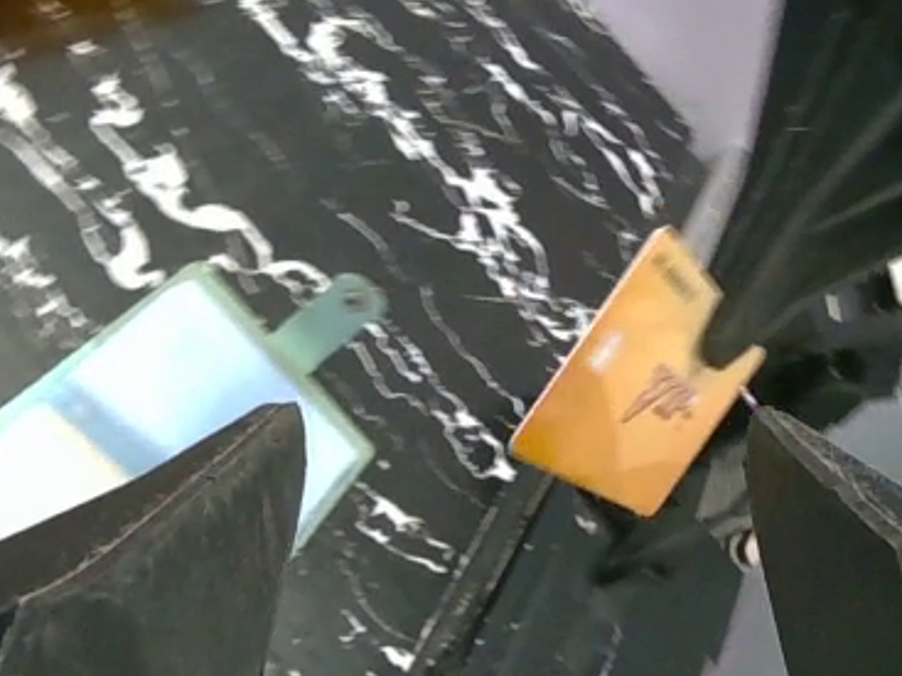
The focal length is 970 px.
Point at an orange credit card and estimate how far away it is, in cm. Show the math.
Location: (632, 404)
Endpoints: (577, 486), (715, 286)
Apparent span = √((715 − 577)² + (486 − 286)²) = 243 px
Physical span ≈ 5.5 cm
Distance = focal length × physical span / apparent span = 970 × 5.5 / 243 = 22.0 cm
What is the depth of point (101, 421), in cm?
31.9
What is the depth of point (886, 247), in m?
0.24
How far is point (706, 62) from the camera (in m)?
0.72
